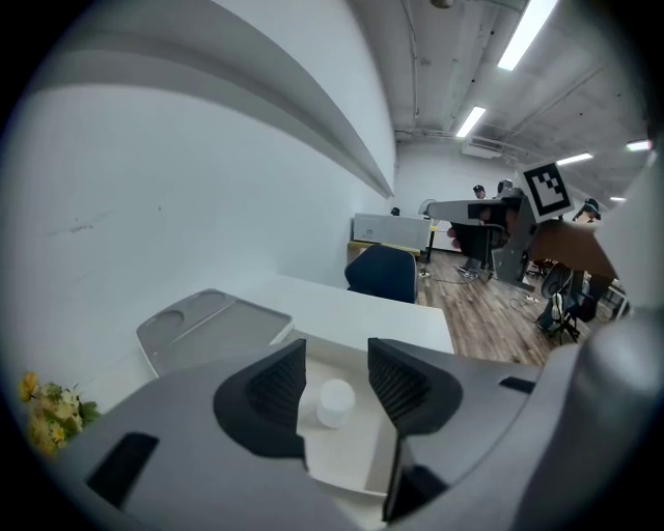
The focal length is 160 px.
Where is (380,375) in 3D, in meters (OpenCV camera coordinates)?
(0.028, 0.067, 0.081)

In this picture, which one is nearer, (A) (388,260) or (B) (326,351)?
(B) (326,351)

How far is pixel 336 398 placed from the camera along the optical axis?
0.13 m

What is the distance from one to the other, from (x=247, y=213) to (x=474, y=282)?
3274 millimetres

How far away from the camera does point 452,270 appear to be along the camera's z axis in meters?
2.75

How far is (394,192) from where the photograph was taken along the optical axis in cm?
406.6

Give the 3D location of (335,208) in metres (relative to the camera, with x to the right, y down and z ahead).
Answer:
(0.008, -0.384, 1.032)

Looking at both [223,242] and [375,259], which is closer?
[223,242]

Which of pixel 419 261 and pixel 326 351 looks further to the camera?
pixel 419 261

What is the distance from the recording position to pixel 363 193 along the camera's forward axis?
1.62 m

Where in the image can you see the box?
(353, 462)

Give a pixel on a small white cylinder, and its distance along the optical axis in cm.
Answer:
[334, 403], 12.5 cm

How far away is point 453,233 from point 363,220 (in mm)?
1156

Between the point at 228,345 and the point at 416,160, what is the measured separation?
5109mm

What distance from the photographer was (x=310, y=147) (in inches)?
25.55

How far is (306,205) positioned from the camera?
0.73 m

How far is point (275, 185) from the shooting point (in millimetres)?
521

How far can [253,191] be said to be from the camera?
44.2cm

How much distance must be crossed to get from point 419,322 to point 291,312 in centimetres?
33.0
